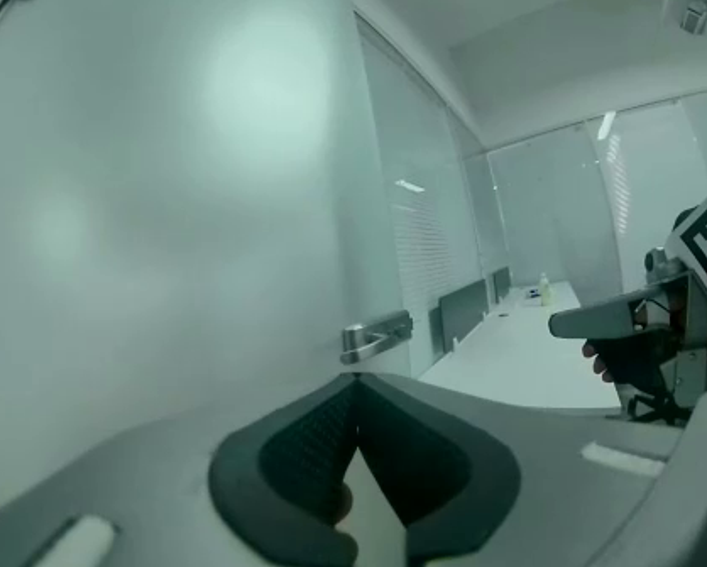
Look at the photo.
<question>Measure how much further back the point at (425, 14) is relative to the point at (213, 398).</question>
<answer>126.2 centimetres.</answer>
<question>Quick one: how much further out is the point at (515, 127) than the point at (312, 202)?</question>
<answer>151.6 centimetres.</answer>
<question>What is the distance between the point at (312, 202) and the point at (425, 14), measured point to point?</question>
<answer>281.6 centimetres.</answer>
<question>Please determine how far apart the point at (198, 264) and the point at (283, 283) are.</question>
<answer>16.9 centimetres.</answer>
